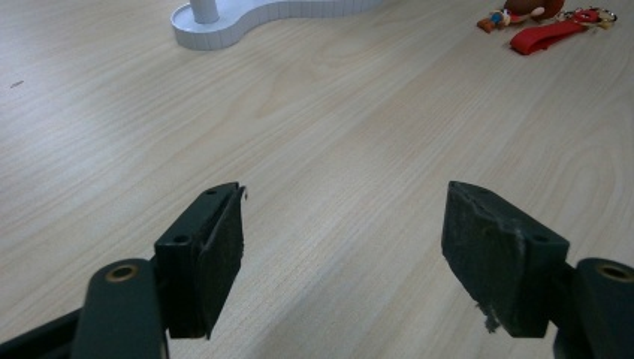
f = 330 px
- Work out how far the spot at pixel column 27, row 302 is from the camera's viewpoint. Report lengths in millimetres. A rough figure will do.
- The spot at pixel column 27, row 302 lies at roughly 139 mm from the camera.
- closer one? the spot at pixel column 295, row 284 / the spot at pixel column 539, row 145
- In this photo, of the spot at pixel column 295, row 284 and the spot at pixel column 539, row 145, the one closer to the camera is the spot at pixel column 295, row 284.
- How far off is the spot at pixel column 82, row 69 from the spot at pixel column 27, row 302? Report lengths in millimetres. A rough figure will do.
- The Euclidean distance from the spot at pixel column 27, row 302 to the spot at pixel column 82, row 69 measures 181 mm.
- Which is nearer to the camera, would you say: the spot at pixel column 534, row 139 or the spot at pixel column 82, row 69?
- In the comparison between the spot at pixel column 534, row 139 and the spot at pixel column 82, row 69, the closer to the camera is the spot at pixel column 534, row 139.
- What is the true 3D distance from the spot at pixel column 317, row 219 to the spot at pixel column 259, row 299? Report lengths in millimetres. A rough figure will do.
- The Euclidean distance from the spot at pixel column 317, row 219 to the spot at pixel column 259, row 299 measures 50 mm.
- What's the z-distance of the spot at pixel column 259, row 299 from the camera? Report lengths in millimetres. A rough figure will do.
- The camera's distance to the spot at pixel column 259, row 299 comes out to 144 mm.
